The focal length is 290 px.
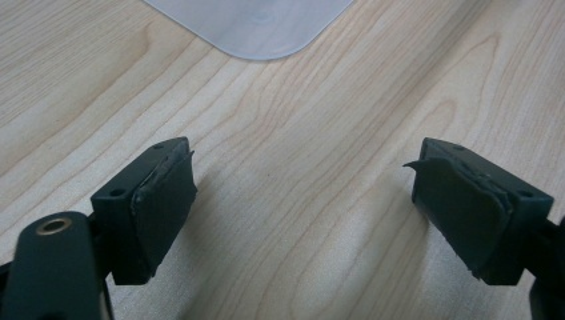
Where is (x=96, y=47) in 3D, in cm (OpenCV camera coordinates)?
(-8.5, -5.1, 13.0)

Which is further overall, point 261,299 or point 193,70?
point 193,70

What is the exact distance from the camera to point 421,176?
86 mm

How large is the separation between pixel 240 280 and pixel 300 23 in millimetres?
114

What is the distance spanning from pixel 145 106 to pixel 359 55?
9.4 cm

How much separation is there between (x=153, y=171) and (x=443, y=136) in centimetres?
10.3

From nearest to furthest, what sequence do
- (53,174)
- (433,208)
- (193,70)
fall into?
(433,208), (53,174), (193,70)

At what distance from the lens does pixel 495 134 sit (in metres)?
0.11

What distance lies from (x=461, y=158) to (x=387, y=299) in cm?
4.8

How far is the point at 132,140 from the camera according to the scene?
11.0 cm

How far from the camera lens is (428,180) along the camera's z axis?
8.3cm

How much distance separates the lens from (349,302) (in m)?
0.09

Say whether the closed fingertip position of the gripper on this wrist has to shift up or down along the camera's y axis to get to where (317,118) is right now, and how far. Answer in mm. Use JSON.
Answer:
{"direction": "up", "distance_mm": 19}

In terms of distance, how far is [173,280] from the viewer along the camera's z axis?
9.0 centimetres

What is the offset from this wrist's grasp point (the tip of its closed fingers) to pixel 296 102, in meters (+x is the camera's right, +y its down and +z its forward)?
(-0.004, -0.026, 0.006)

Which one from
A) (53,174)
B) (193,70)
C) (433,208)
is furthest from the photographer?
(193,70)

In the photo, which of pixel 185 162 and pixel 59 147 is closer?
pixel 185 162

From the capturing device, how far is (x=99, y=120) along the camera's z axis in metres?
0.11

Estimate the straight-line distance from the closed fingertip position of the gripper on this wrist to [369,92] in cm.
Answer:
4.1

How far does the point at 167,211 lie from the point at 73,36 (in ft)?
0.37

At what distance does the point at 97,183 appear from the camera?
0.10m

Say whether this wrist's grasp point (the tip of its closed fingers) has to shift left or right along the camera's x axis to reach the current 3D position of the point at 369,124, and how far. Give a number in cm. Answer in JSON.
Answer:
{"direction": "right", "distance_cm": 2.4}

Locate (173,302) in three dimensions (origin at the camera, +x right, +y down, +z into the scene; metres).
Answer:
(-0.033, 0.043, 0.087)

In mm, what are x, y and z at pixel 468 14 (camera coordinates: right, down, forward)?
(91, -72, 141)

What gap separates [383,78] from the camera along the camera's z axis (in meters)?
0.12

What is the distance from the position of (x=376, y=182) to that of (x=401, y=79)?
50 millimetres
